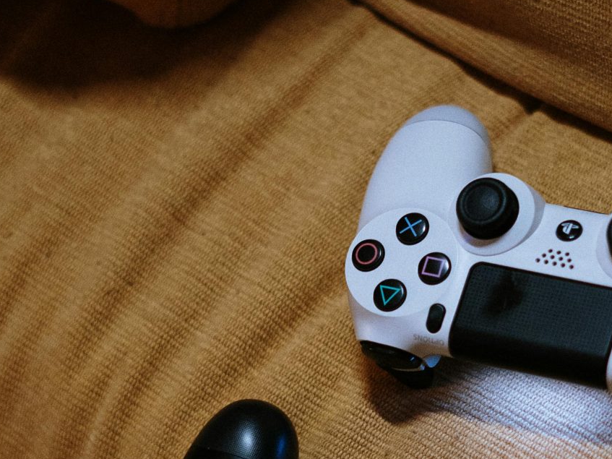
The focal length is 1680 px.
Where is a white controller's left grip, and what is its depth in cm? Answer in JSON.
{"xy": [428, 162], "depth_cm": 54.9}
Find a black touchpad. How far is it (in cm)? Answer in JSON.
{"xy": [537, 323], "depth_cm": 51.9}
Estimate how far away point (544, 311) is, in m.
0.520
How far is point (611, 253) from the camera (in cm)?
51.8
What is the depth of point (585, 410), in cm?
53.5
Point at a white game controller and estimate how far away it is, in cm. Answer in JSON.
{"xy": [587, 275], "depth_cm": 52.2}
